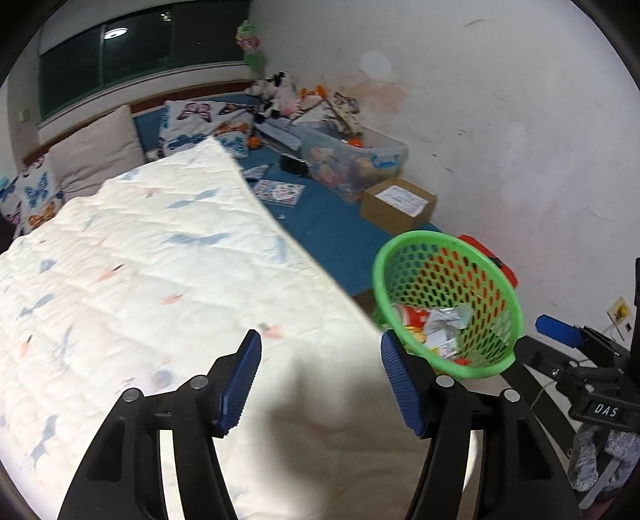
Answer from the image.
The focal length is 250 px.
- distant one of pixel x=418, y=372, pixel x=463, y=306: pixel x=463, y=306
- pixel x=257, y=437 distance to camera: 14.6 cm
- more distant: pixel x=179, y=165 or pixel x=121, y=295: pixel x=179, y=165
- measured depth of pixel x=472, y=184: 74.1 cm
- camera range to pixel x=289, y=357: 19.5 cm
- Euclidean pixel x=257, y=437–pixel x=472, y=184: 96.2 cm
